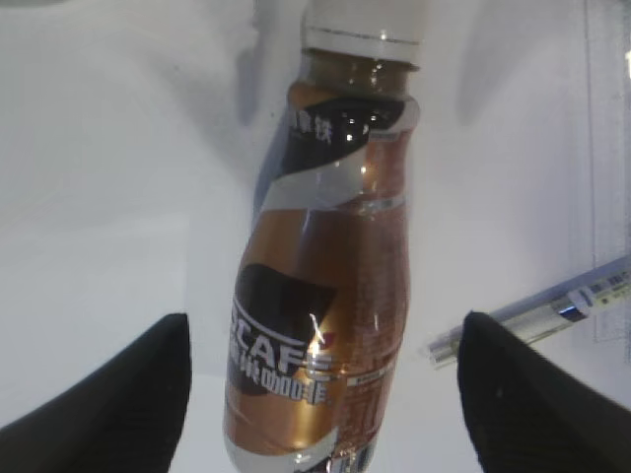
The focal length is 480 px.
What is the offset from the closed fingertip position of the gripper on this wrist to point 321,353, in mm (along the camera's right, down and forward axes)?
(-1, 6, 19)

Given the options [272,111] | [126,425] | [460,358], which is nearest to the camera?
[126,425]

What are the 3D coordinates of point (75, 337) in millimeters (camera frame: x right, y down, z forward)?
(-103, 50, 209)

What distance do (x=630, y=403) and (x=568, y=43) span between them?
165 mm

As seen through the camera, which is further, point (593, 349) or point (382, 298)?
point (593, 349)

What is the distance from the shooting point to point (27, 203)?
181 mm

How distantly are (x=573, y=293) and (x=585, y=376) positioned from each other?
0.05m

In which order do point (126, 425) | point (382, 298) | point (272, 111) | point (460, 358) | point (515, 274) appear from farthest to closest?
1. point (515, 274)
2. point (272, 111)
3. point (382, 298)
4. point (460, 358)
5. point (126, 425)

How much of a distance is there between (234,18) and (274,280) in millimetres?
83

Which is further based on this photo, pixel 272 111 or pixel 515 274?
pixel 515 274

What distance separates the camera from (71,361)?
215 mm

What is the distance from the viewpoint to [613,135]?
165 millimetres

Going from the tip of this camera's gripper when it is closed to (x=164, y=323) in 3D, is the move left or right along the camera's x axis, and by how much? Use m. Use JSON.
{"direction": "left", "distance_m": 0.037}

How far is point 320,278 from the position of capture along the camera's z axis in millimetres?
134

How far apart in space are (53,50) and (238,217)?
0.265 feet

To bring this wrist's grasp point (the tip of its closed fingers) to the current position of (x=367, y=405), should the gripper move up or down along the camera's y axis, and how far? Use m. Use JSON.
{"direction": "down", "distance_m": 0.026}

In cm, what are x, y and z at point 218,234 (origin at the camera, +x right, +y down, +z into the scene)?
(-3.7, 0.5, 18.6)

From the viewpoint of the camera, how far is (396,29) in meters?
0.15

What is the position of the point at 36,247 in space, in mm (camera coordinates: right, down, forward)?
(-108, 11, 190)

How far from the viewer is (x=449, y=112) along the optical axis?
0.536 ft

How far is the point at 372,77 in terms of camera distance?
12.2 cm

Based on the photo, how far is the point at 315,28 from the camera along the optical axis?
5.08 inches

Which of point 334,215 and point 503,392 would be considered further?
point 334,215

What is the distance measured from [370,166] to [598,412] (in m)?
0.07

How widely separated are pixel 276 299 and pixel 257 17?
87 millimetres

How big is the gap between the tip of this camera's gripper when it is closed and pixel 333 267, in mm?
23

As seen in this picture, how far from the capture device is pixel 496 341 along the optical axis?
0.330ft
